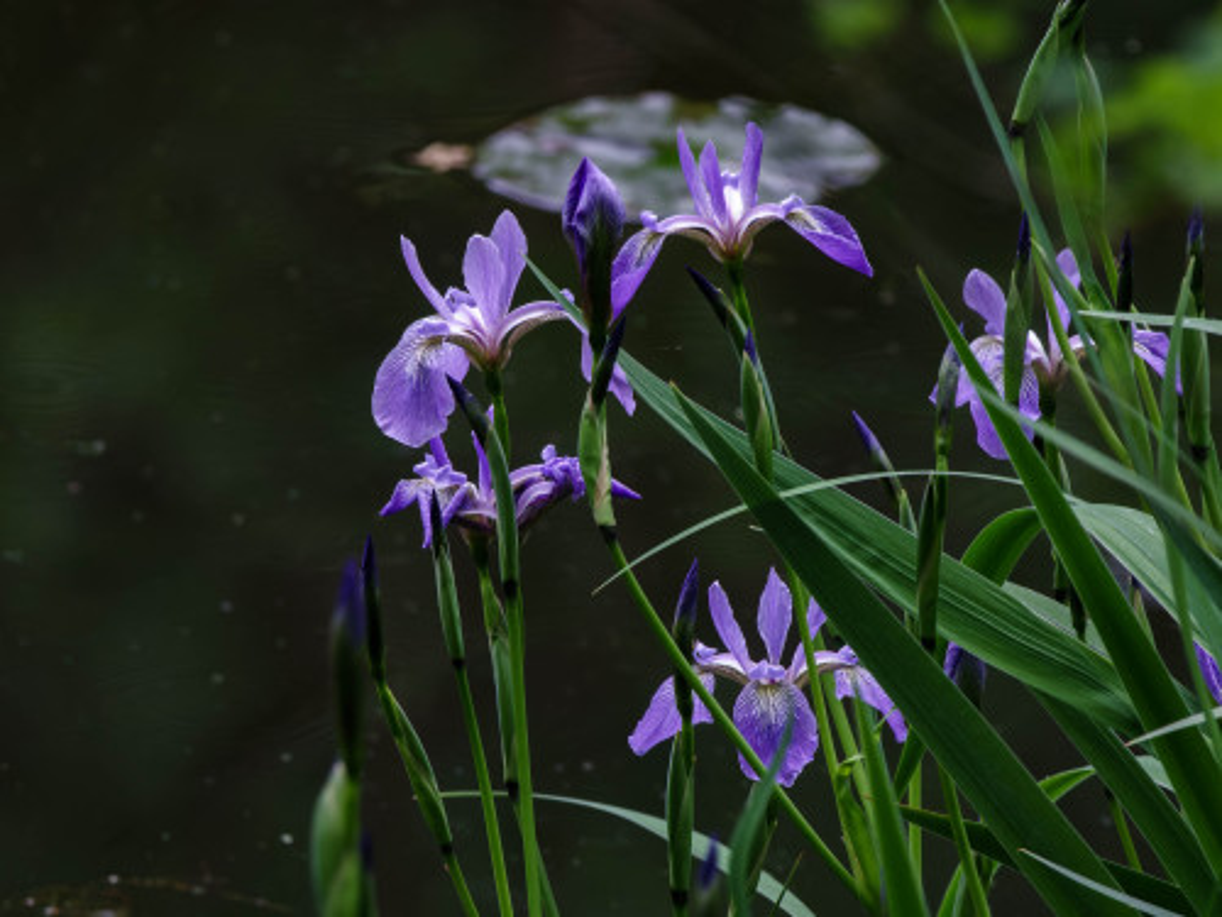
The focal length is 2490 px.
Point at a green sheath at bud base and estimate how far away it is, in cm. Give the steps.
Pixel: (597, 465)
Edges: (587, 397), (604, 534)
Size in the image = sqrt((604 - 587)^2 + (534 - 397)^2) = 138 px
Physical size: about 4.1 cm
Distance from the camera = focal length * physical size / size in the image = 2490 * 4.1 / 138 = 74.0 cm
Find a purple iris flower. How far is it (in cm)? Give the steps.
Pixel: (766, 685)
Edges: (653, 695), (873, 678)
Size in the image = sqrt((873 - 653)^2 + (695 - 678)^2) = 221 px
Physical size: about 7.3 cm
Distance from the camera = focal length * physical size / size in the image = 2490 * 7.3 / 221 = 82.2 cm
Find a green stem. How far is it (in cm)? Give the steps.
Pixel: (724, 717)
Edges: (607, 541), (866, 903)
Size in the image = sqrt((866 - 607)^2 + (903 - 541)^2) = 445 px
Physical size: about 13.1 cm
Distance from the camera = focal length * physical size / size in the image = 2490 * 13.1 / 445 = 73.3 cm
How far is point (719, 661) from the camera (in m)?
0.841
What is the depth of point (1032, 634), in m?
0.745
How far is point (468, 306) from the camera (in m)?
0.820
